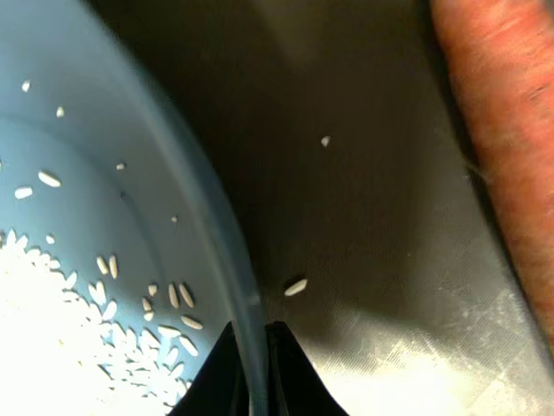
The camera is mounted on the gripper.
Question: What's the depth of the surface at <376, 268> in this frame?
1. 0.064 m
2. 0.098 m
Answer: 2

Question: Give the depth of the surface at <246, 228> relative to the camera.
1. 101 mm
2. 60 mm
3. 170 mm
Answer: 1

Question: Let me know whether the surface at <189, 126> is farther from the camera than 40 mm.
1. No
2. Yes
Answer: 2

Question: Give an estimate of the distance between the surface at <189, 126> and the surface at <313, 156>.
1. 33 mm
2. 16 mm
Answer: 1

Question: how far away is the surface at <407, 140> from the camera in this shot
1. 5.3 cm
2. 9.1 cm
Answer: 2

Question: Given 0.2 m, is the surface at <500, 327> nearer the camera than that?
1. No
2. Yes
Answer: 2

